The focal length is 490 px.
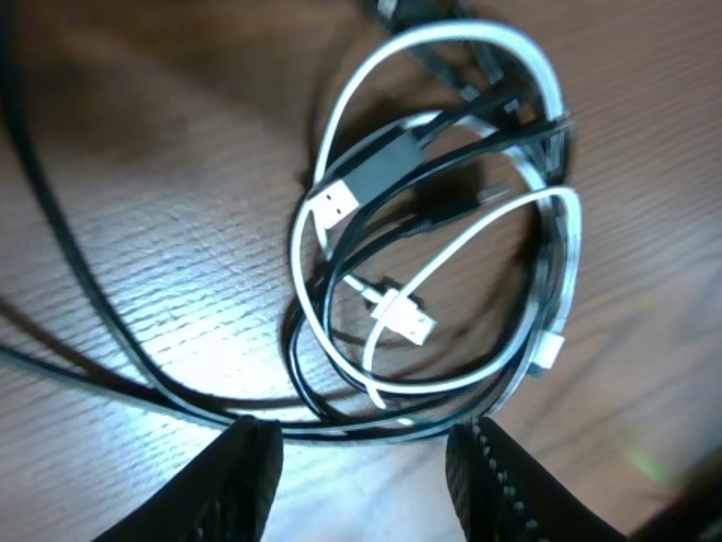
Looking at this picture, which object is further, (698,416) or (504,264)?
(698,416)

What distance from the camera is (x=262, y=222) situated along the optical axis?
160 mm

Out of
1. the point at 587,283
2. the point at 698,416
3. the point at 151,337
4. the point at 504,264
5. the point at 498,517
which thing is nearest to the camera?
the point at 498,517

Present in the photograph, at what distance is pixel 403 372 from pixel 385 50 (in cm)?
12.5

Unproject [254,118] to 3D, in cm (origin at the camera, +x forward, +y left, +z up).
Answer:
(14.9, 3.2, 4.6)

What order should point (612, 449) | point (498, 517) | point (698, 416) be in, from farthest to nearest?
point (698, 416), point (612, 449), point (498, 517)

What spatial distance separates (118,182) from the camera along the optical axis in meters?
0.139

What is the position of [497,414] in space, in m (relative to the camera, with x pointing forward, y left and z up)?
(0.243, -0.068, -0.072)

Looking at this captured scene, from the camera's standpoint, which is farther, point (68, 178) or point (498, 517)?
point (68, 178)

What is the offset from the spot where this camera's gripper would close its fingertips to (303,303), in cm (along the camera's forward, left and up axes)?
(7.3, 2.0, 2.3)

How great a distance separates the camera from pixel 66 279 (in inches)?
5.56

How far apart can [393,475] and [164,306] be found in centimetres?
13.3

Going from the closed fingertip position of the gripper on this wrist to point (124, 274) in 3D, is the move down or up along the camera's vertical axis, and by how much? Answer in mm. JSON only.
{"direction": "up", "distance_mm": 33}

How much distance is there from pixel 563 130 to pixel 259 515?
175 millimetres

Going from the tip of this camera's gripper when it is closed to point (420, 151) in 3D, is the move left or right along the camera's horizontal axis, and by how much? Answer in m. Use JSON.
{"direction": "right", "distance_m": 0.019}

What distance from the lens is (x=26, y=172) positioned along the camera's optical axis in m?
0.129

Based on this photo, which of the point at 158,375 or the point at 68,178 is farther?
the point at 158,375

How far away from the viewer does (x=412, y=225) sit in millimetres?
179

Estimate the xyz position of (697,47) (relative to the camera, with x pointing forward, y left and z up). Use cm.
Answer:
(21.9, -15.4, 10.2)

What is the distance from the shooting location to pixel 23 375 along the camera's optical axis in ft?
0.474

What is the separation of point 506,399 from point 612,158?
0.121 metres

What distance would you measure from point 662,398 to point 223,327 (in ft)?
0.936

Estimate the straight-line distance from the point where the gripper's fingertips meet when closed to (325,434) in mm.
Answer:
109

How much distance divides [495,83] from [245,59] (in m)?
0.090

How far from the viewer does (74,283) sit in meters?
0.142

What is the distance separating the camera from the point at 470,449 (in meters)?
0.087

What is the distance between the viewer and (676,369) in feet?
0.997
